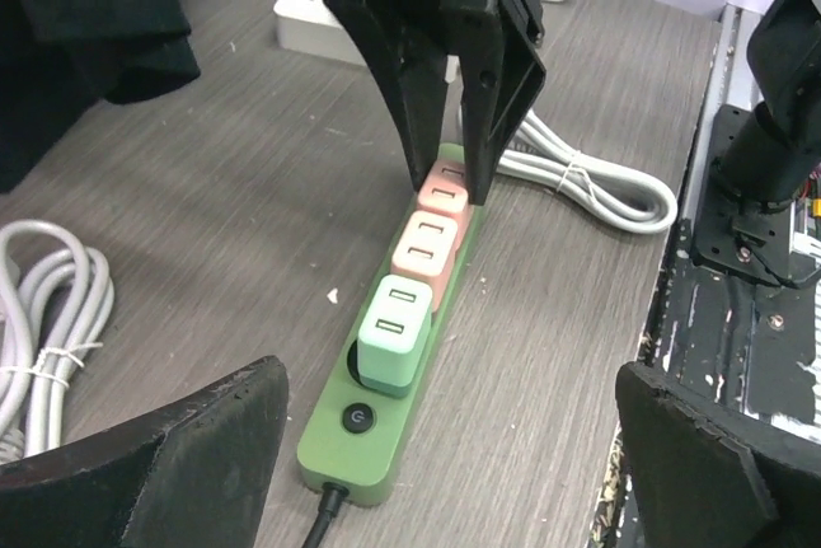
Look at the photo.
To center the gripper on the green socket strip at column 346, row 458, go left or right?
left
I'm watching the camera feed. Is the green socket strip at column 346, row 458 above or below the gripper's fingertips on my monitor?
below
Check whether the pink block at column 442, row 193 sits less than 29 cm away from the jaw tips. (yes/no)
yes
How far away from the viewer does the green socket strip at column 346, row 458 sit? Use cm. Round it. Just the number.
26
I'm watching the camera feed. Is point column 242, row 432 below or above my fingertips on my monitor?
below
